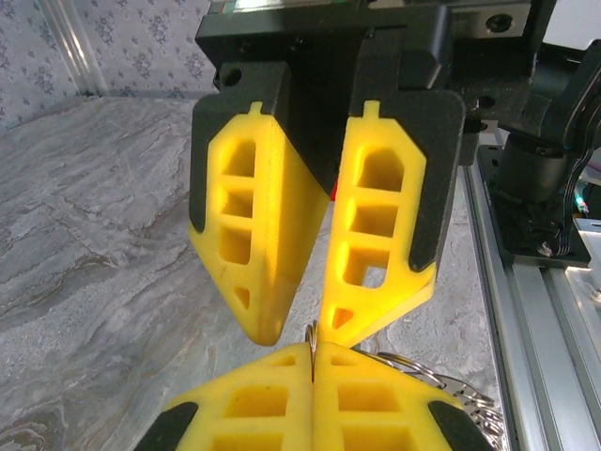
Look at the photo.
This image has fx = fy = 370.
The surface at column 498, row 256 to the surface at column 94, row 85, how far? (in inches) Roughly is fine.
about 33 inches
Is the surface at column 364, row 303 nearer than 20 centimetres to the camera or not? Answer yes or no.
yes
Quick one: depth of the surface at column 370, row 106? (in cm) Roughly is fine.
about 9 centimetres
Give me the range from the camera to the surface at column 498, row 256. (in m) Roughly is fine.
about 0.33 metres
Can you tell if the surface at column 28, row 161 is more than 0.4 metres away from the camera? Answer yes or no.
yes
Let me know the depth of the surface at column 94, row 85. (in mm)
about 777 millimetres
